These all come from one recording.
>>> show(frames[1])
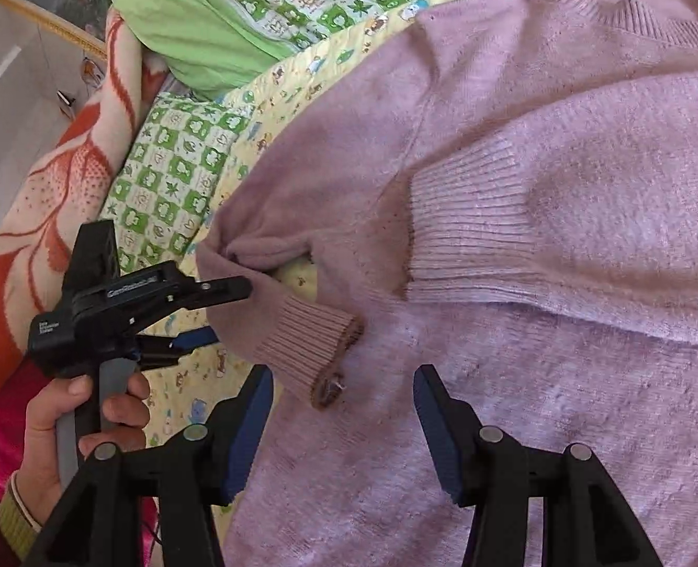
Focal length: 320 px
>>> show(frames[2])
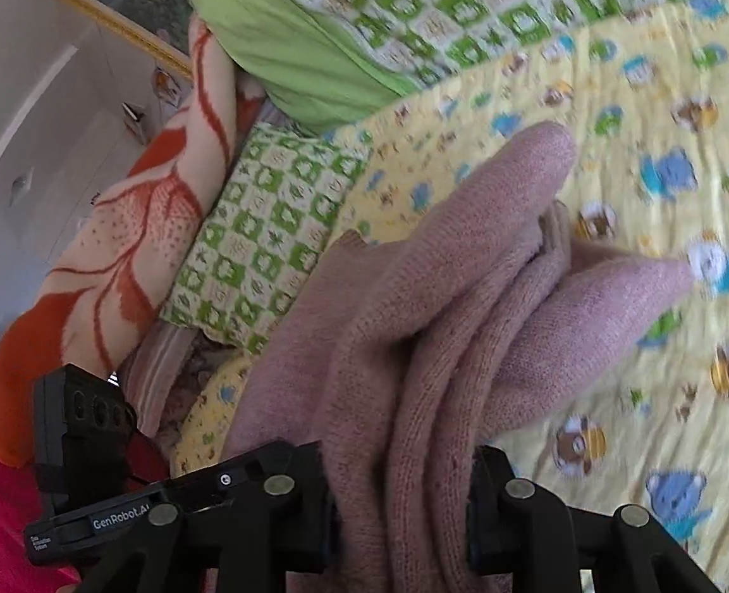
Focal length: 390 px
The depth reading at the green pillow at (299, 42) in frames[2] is 42 centimetres.
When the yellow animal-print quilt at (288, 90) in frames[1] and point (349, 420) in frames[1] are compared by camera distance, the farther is the yellow animal-print quilt at (288, 90) in frames[1].
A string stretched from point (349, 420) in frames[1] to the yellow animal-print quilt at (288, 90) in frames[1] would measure 37 centimetres.
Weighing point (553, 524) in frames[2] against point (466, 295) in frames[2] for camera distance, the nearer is point (553, 524) in frames[2].
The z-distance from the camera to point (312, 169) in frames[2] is 51 centimetres.
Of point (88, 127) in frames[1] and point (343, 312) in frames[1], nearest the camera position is point (343, 312) in frames[1].
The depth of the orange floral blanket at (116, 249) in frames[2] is 54 centimetres.
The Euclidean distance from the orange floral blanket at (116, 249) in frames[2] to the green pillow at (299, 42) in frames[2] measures 42 centimetres.
